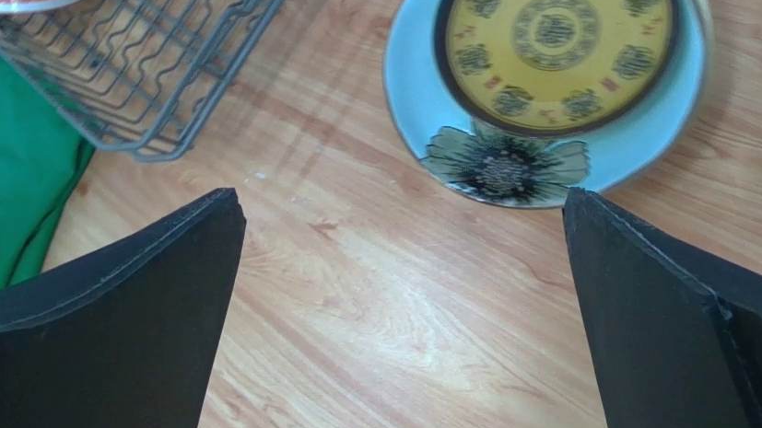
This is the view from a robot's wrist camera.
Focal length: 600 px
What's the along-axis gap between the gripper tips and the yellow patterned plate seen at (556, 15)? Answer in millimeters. About 223 mm
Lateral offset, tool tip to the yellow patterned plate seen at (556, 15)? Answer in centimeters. 9.9 cm to the right
